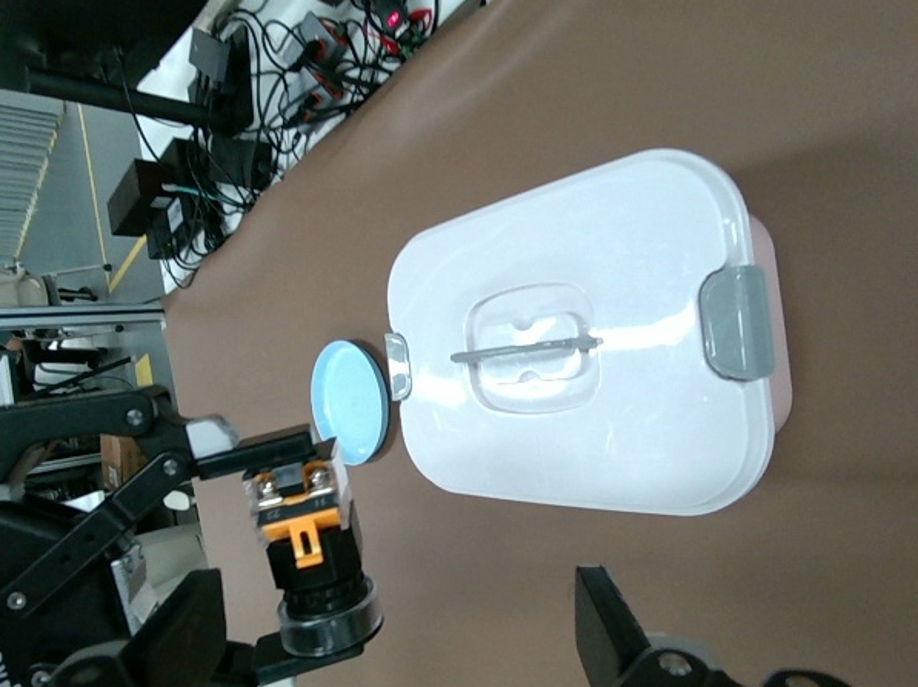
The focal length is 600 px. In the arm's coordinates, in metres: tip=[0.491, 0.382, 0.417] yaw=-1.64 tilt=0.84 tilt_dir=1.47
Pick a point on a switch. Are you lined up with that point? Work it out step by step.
Switch: pixel (309, 544)
Spot straight below the gripper: (759, 432)
Gap right in the picture ≈ -0.075 m
Gap up in the picture ≈ -0.017 m
Picture right, in the arm's axes = (cos(yaw), sin(yaw)) = (cos(-1.64), sin(-1.64)) = (-0.069, -0.998)
Picture up, in the arm's axes = (-sin(yaw), cos(yaw)) = (0.998, -0.069)
Move = gap right * picture right + gap up * picture up = -0.075 * (-0.069, -0.998) + (-0.017) * (0.998, -0.069) = (-0.012, 0.076) m
Target = tip + move = (0.491, 0.382) + (-0.012, 0.076) = (0.479, 0.458) m
Distance to move = sqrt((-0.012)^2 + 0.076^2) = 0.077 m
Lined up (within 0.02 m)? 0.077 >= 0.02, so no
